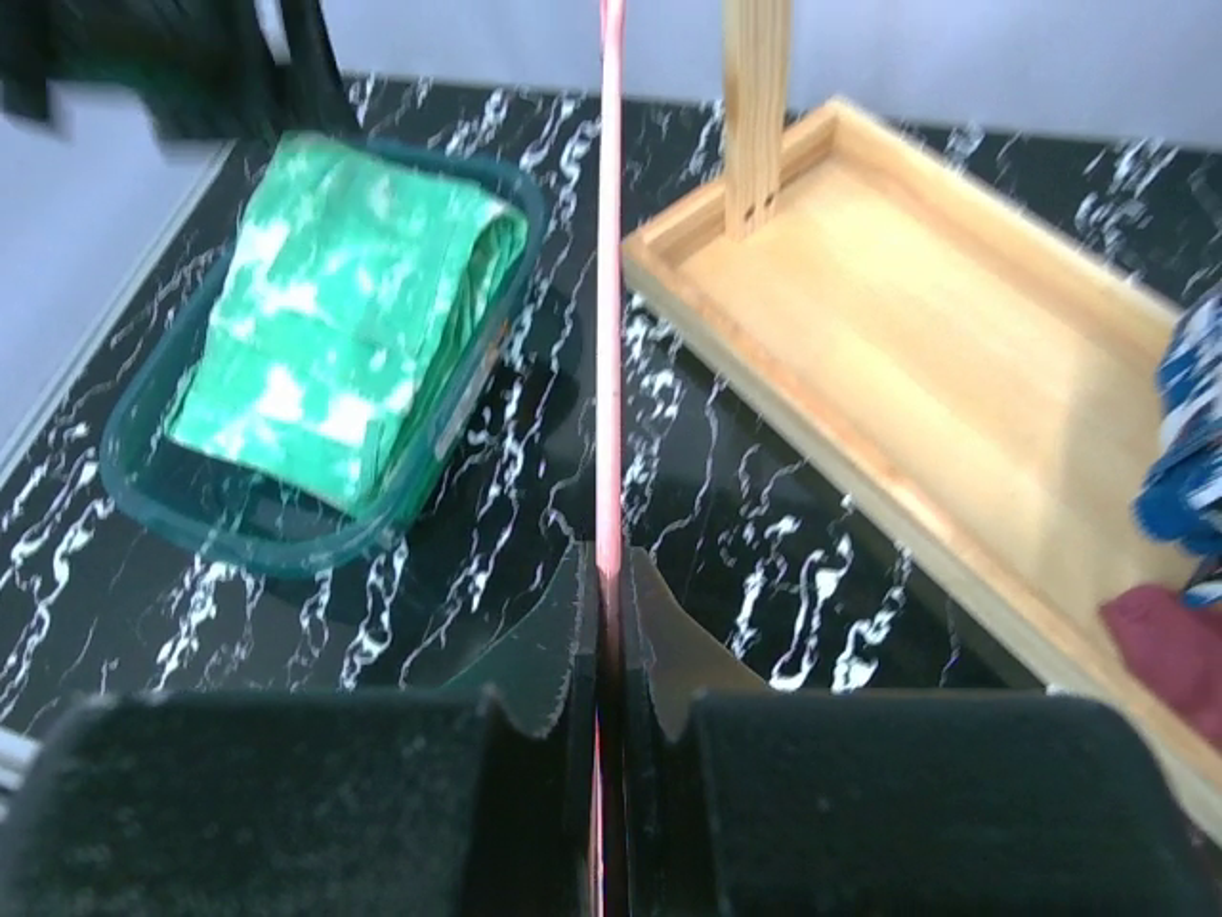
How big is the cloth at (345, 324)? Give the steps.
Real size ≈ 24.6 cm
Edge pixels: (284, 480), (407, 169)
Size in pixels = √((407 - 284)² + (480 - 169)²) = 334 px
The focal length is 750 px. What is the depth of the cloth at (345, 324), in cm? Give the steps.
Distance = focal length × real size / size in pixels = 750 × 24.6 / 334 = 55.2 cm
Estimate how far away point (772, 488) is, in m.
0.537
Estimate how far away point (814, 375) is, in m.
0.565
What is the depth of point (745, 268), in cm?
61.8
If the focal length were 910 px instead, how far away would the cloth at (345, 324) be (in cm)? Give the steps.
Distance = focal length × real size / size in pixels = 910 × 24.6 / 334 = 67.0 cm
